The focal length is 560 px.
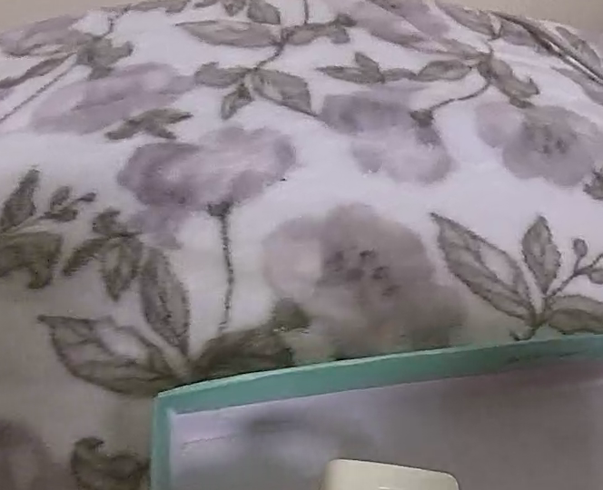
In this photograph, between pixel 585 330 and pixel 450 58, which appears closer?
pixel 585 330

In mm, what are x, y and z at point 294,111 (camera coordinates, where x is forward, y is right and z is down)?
(252, -4, -62)

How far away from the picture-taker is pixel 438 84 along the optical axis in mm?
270

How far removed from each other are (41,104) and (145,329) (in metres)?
0.153

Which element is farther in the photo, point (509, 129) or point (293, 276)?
point (509, 129)

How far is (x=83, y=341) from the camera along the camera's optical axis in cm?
18.4

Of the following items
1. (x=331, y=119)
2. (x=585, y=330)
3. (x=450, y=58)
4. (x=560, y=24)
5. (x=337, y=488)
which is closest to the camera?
(x=337, y=488)

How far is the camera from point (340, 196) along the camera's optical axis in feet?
0.729

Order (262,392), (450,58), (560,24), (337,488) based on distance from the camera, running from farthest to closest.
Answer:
1. (560,24)
2. (450,58)
3. (262,392)
4. (337,488)

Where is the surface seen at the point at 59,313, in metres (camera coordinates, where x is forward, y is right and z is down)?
(0.191, -0.089, 0.021)

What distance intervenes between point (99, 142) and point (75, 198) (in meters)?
0.033

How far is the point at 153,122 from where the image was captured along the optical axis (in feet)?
0.814

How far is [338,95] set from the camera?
26.0 centimetres

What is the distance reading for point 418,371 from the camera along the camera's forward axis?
0.510 feet

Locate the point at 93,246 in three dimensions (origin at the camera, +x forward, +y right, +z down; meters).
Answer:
(0.207, -0.080, -0.003)

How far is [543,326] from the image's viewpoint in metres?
0.192

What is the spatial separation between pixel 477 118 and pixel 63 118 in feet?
0.644

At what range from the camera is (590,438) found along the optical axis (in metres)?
0.162

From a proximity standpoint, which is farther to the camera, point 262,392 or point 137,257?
point 137,257

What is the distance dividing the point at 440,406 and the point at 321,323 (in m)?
0.049

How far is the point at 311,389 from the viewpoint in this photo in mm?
155

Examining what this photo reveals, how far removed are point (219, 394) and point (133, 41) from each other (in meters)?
0.227

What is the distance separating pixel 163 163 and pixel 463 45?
17.7 cm
